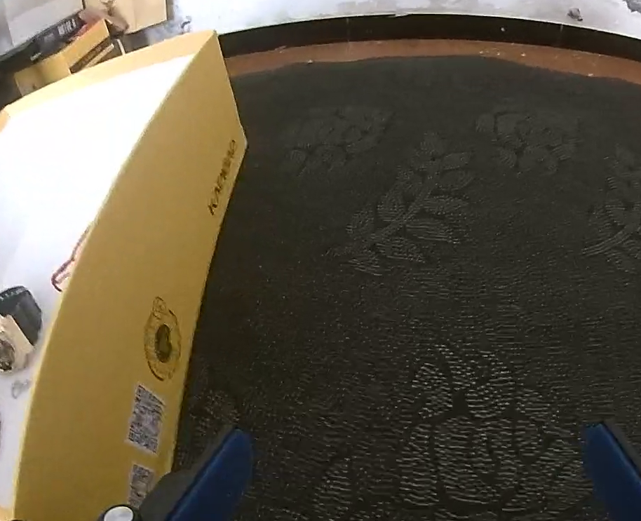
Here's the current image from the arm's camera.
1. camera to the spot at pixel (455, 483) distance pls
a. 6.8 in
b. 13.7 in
a
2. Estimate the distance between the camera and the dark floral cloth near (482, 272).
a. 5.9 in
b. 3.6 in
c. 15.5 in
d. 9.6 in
d
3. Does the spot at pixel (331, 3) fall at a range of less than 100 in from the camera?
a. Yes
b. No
a
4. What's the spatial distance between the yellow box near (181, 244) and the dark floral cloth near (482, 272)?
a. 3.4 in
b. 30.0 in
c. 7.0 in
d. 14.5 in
c
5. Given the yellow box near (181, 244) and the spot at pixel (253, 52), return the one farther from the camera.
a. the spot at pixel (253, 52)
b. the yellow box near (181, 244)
a
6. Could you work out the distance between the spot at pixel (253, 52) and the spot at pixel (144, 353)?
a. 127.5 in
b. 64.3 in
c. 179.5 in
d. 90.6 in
b
